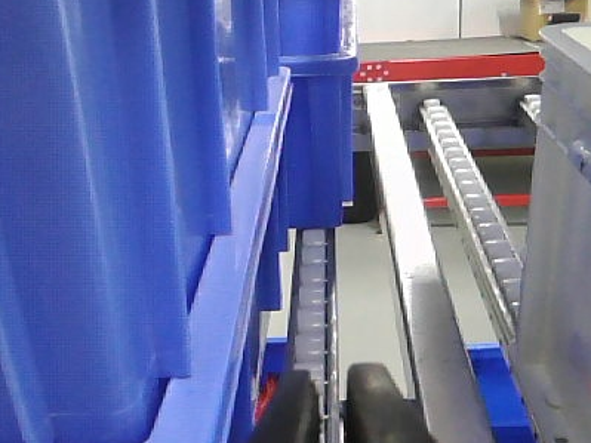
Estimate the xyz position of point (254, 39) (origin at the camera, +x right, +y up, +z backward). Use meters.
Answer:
(-0.026, 0.115, -0.471)

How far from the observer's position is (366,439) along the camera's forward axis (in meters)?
0.096

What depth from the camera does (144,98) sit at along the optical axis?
0.194m

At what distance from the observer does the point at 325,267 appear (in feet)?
2.183

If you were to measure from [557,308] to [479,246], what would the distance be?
0.883 ft

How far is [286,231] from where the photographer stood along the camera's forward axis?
0.656m

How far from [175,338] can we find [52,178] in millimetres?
65

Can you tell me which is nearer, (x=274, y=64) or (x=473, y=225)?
(x=274, y=64)

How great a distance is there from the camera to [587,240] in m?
0.356

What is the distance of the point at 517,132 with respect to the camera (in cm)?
110.3

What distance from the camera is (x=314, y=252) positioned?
2.253ft

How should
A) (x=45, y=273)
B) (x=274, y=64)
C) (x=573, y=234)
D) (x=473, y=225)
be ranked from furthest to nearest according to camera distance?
(x=473, y=225)
(x=274, y=64)
(x=573, y=234)
(x=45, y=273)

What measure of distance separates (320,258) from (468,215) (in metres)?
0.177

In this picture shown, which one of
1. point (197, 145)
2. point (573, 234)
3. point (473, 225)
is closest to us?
point (197, 145)

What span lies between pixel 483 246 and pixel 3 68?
56.5 cm

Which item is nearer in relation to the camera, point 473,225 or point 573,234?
point 573,234

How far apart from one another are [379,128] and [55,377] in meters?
0.784

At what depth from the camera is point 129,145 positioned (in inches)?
7.69

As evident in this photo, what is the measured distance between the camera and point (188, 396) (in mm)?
213

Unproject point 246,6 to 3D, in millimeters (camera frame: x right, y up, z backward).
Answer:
(-30, 131, -457)

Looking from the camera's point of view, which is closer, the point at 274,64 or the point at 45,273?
the point at 45,273

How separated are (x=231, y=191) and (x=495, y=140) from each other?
2.657 ft

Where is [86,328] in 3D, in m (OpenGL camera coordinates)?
(-0.052, -0.027, -0.188)
